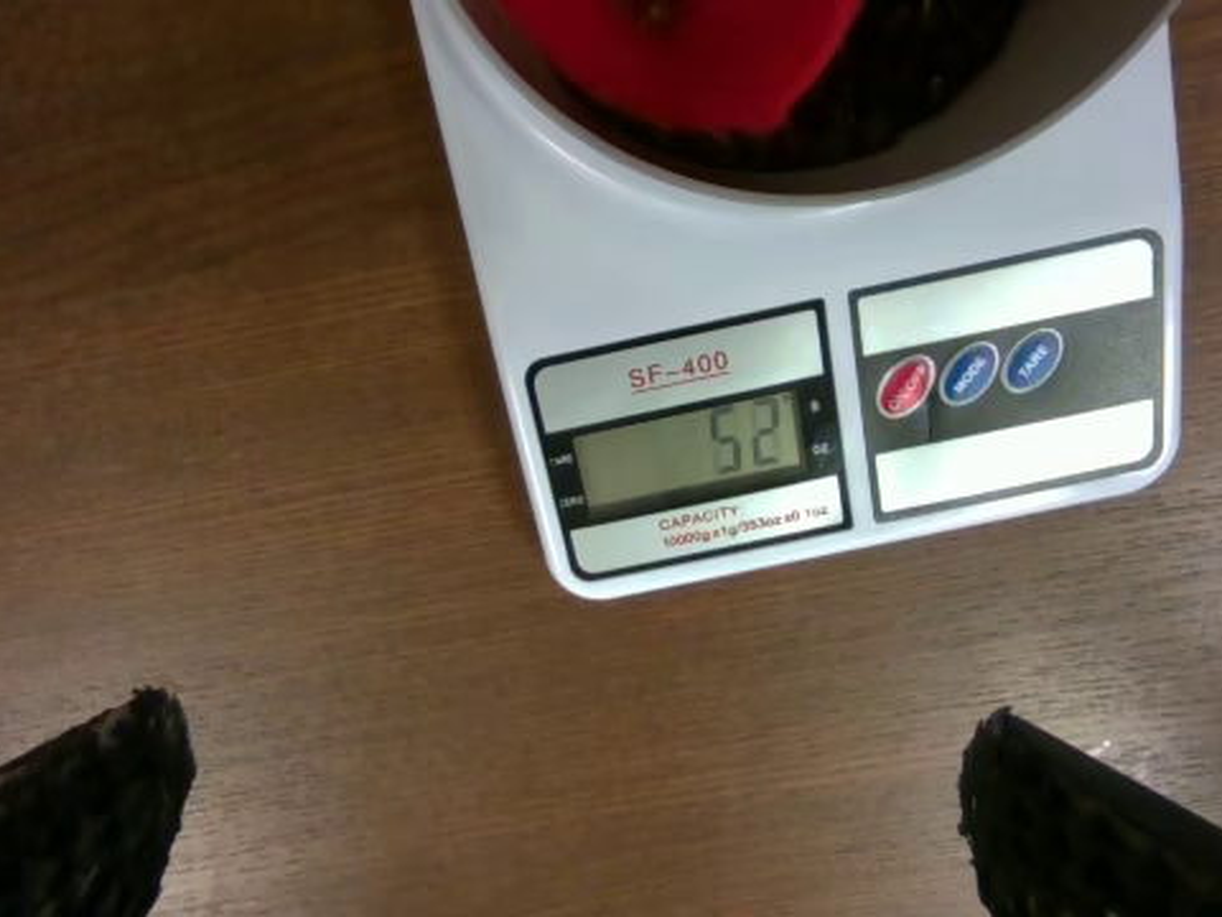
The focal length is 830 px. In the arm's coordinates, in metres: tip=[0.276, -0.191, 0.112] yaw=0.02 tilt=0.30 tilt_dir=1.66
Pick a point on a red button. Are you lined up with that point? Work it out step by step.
Red button: pixel (910, 378)
Going straight down, the gripper lands at: (598, 535)
Offset right in the picture ~ 0.070 m
Offset up in the picture ~ 0.039 m
Picture right, in the arm's axes = (cos(yaw), sin(yaw)) = (cos(0.02), sin(0.02)) = (1.000, 0.020)
Picture up, in the arm's axes = (-sin(yaw), cos(yaw)) = (-0.020, 1.000)
Move = offset right * picture right + offset up * picture up = 0.070 * (1.000, 0.020) + 0.039 * (-0.020, 1.000) = (0.069, 0.040) m
Target = tip + move = (0.276, -0.191) + (0.069, 0.040) = (0.345, -0.151) m
Length of the move = sqrt(0.069**2 + 0.040**2) = 0.080 m
Lined up (within 0.02 m)? 0.080 >= 0.02, so no
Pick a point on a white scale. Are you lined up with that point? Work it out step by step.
White scale: pixel (836, 373)
Going straight down, the gripper lands at: (598, 535)
Offset right in the picture ~ 0.053 m
Offset up in the picture ~ 0.040 m
Picture right, in the arm's axes = (cos(yaw), sin(yaw)) = (cos(0.02), sin(0.02)) = (1.000, 0.020)
Picture up, in the arm's axes = (-sin(yaw), cos(yaw)) = (-0.020, 1.000)
Move = offset right * picture right + offset up * picture up = 0.053 * (1.000, 0.020) + 0.040 * (-0.020, 1.000) = (0.052, 0.041) m
Target = tip + move = (0.276, -0.191) + (0.052, 0.041) = (0.328, -0.150) m
Length of the move = sqrt(0.052**2 + 0.041**2) = 0.066 m
Lined up (within 0.02 m)? 0.066 >= 0.02, so no
